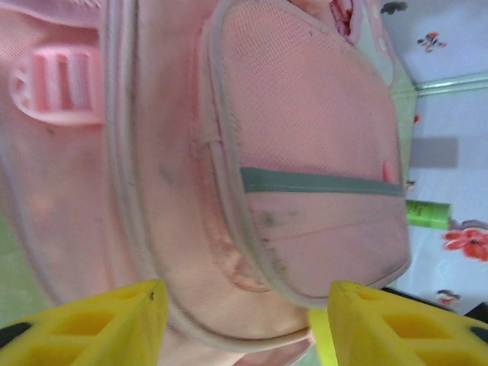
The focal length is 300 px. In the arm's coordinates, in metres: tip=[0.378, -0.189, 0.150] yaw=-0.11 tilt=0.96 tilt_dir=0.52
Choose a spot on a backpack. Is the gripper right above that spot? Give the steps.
Backpack: pixel (131, 182)
Spot straight below the gripper: (178, 255)
Gap right in the image ≈ -0.017 m
Gap up in the image ≈ 0.029 m
Image right, in the arm's axes = (cos(yaw), sin(yaw)) = (cos(-0.11), sin(-0.11)) = (0.994, -0.110)
Image up, in the arm's axes = (-sin(yaw), cos(yaw)) = (0.110, 0.994)
Move = gap right * image right + gap up * image up = -0.017 * (0.994, -0.110) + 0.029 * (0.110, 0.994) = (-0.014, 0.031) m
Goal = tip + move = (0.378, -0.189) + (-0.014, 0.031) = (0.364, -0.158) m
Distance to move = sqrt((-0.014)^2 + 0.031^2) = 0.034 m
Lined up (within 0.02 m)? 0.034 >= 0.02, so no
